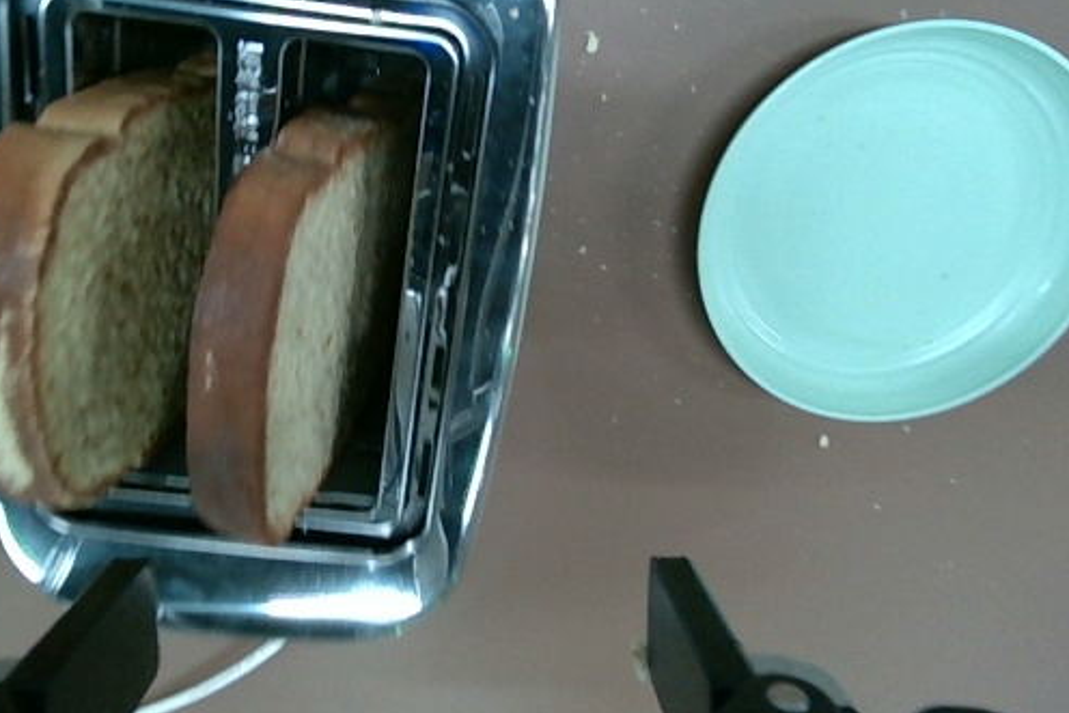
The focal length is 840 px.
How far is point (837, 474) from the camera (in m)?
0.465
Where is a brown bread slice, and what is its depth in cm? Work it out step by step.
Position in the image: (85, 238)
Edge pixels: (45, 503), (107, 81)
Span in the image = √((107 − 45)² + (503 − 81)²) = 427 px
Actual span ≈ 10.5 cm
Depth = focal length × actual span ÷ span in the image = 840 × 10.5 ÷ 427 = 20.7 cm
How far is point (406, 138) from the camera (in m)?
0.234
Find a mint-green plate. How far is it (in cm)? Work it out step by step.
Position in the image: (912, 218)
Edge pixels: (752, 379), (1067, 63)
Span in the image = √((1067 − 752)² + (379 − 63)²) = 446 px
Actual span ≈ 19.9 cm
Depth = focal length × actual span ÷ span in the image = 840 × 19.9 ÷ 446 = 37.5 cm
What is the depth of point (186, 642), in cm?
49.8
